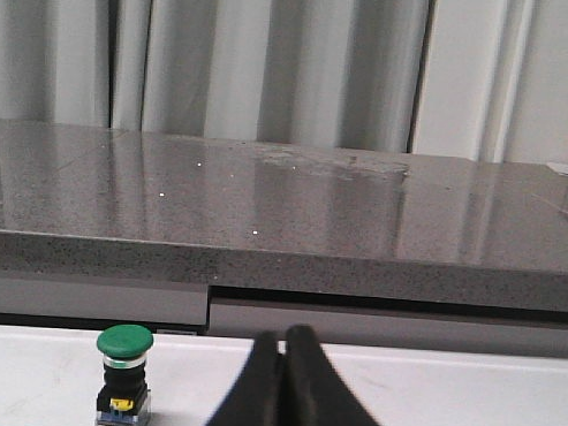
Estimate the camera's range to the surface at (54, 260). 52.6 centimeters
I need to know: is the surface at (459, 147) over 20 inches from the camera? yes
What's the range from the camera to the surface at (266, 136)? 115.7 centimeters
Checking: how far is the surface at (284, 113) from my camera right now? 117.8 centimeters
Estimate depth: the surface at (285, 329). 57.4 centimeters
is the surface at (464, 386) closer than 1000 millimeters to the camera yes
